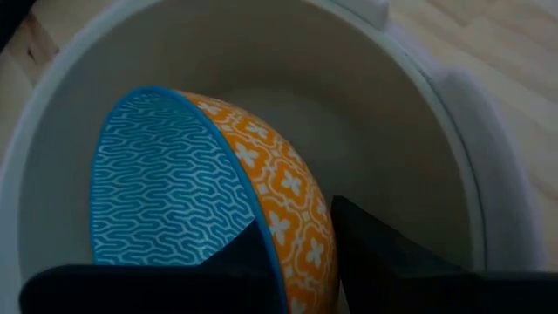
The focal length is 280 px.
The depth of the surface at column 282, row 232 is 6.7cm.
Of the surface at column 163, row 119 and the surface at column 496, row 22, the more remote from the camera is the surface at column 496, row 22.
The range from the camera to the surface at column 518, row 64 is 14.4cm.
